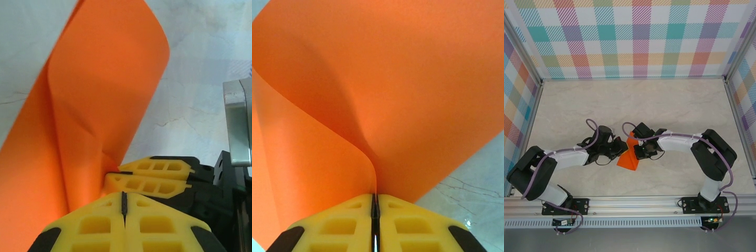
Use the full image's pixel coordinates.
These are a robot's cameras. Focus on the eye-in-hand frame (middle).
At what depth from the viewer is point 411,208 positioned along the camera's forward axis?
0.243 feet

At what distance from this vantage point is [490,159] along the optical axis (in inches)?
3.00

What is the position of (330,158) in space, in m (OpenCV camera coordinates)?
(-0.021, 0.015, 0.093)

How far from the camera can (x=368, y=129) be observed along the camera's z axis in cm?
8.5

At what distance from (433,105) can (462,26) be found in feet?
0.091

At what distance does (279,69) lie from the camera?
0.089 metres

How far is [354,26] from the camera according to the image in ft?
0.252

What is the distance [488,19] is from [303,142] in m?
0.086

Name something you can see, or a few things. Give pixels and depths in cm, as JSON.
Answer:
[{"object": "sheet", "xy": [390, 94], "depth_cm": 7.9}]

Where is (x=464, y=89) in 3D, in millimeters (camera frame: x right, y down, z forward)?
(30, -13, 72)

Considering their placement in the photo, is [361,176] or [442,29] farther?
[361,176]

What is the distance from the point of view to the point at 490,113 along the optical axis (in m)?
0.072

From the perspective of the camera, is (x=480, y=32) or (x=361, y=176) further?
(x=361, y=176)

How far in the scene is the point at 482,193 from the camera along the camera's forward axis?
3.15 inches

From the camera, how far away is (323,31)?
80 mm

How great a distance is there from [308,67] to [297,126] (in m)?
0.027
